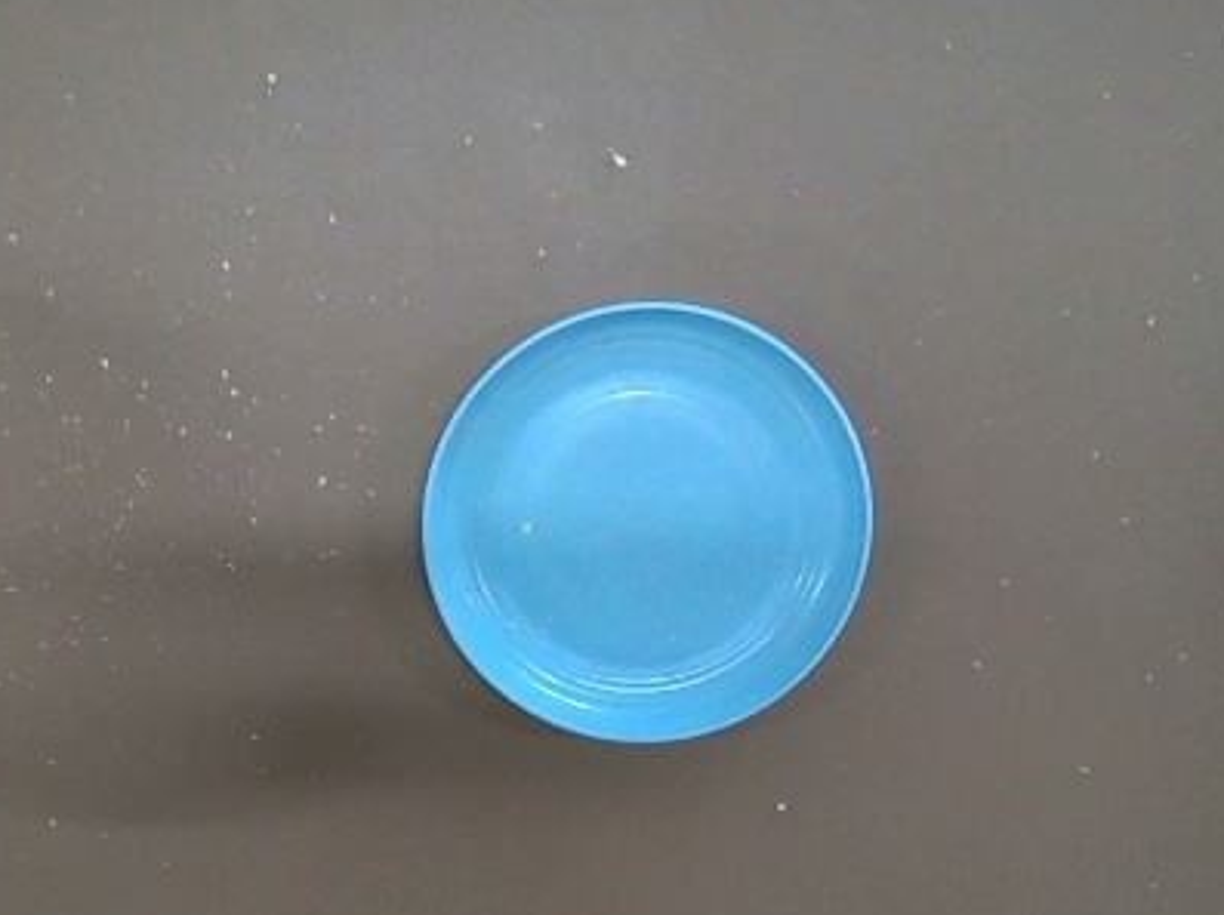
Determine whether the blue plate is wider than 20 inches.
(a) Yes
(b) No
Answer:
(b)
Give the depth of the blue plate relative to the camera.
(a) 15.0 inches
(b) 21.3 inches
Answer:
(b)
